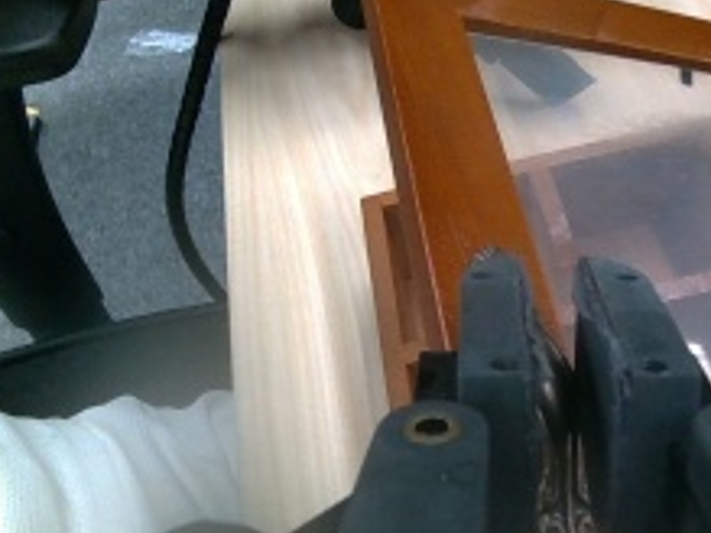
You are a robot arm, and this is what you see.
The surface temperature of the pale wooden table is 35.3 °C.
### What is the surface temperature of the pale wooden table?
35.3 °C

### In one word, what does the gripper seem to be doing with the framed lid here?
Closing

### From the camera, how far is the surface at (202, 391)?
About 44.4 cm

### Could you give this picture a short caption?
Gripper at a glass-lidded wooden box

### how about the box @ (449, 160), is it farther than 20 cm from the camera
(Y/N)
N

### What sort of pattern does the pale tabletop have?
It has light wood grain running in long streaks along its length.

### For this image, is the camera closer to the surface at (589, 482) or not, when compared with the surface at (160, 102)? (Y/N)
Y

